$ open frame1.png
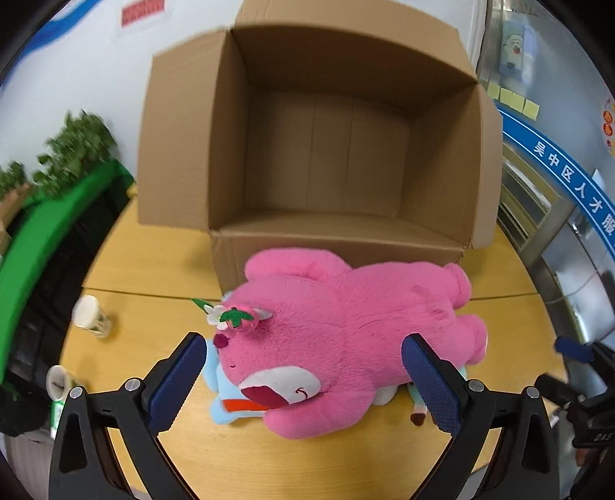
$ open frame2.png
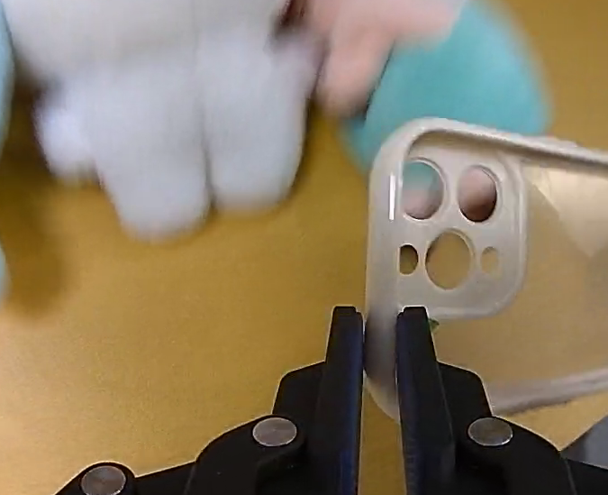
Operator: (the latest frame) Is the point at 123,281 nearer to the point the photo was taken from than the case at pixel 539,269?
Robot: no
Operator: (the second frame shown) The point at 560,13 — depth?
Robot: Maybe 38.9 cm.
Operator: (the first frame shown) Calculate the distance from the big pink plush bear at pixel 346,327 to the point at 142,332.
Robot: Roughly 38.6 cm in a straight line.
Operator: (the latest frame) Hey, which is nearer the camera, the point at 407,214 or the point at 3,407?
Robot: The point at 407,214 is the nearer one.
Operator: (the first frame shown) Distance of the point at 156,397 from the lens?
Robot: Approximately 6.1 cm.
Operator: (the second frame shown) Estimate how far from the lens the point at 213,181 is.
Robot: Close to 24.4 cm.
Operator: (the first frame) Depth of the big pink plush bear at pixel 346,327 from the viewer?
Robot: It's about 22.0 cm away.
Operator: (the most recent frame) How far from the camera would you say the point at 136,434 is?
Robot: It's about 24.6 cm away.
